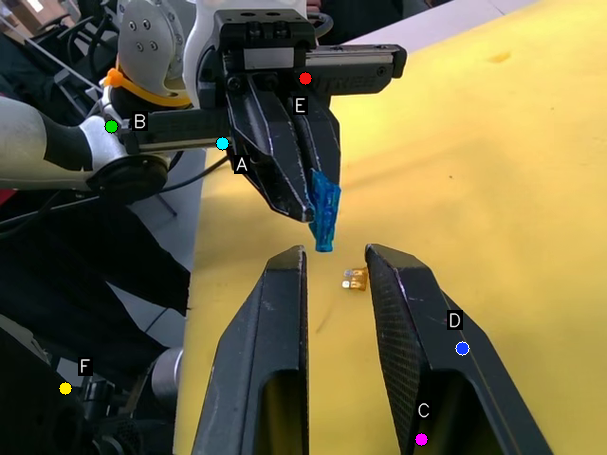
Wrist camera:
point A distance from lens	0.160 m
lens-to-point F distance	0.287 m
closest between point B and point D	point D
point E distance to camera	0.147 m
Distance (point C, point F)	0.316 m
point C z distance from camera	0.067 m
